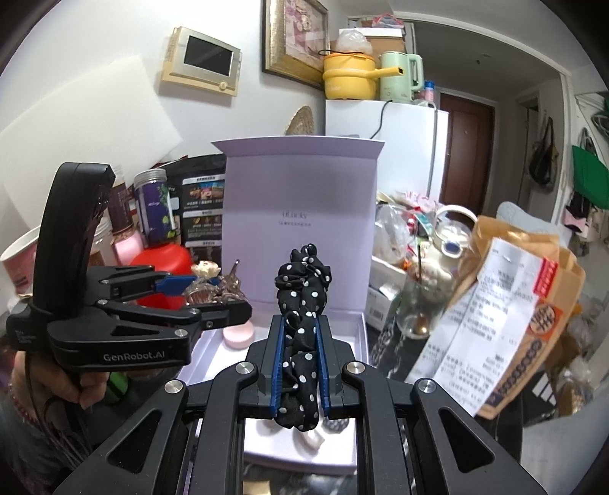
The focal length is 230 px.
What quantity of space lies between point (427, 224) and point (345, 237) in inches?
17.79

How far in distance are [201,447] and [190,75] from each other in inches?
23.45

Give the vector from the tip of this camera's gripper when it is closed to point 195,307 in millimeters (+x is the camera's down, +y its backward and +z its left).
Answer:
(-6, -6, 67)

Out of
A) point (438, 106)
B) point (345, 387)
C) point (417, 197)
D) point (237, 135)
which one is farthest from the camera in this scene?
point (438, 106)

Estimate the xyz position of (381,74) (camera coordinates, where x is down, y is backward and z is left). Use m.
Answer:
(-0.683, -0.621, -0.298)

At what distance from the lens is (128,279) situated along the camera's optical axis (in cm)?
15.0

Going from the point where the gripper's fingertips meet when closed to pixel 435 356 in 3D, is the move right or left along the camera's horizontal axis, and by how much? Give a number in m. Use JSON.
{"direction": "right", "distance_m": 0.154}

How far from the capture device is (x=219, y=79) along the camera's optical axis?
0.428 meters

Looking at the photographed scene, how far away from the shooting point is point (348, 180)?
11.94 inches

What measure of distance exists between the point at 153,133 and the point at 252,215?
0.275 m

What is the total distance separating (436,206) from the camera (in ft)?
2.414

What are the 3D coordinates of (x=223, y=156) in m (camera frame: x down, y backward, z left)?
(-0.160, -0.324, 0.118)

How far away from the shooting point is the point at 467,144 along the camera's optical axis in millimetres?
2507

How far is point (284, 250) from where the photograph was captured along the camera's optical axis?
0.330 meters

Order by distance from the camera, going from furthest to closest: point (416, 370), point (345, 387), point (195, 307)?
point (416, 370) > point (195, 307) > point (345, 387)

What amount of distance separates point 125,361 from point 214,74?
23.90 inches

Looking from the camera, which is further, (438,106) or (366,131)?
(438,106)

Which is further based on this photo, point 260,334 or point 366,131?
point 366,131

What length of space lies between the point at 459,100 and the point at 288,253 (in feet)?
12.501

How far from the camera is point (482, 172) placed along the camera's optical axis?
2549mm

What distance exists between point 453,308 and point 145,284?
0.985ft

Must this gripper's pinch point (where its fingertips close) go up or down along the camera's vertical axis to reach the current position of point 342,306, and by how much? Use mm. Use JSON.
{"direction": "down", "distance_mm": 31}

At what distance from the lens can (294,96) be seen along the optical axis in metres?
0.754

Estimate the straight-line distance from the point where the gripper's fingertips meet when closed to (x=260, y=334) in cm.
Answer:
25.5

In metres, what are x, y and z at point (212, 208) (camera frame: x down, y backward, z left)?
(-0.080, -0.342, 0.136)

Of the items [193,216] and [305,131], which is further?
[305,131]

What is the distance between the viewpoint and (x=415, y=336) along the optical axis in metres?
0.349
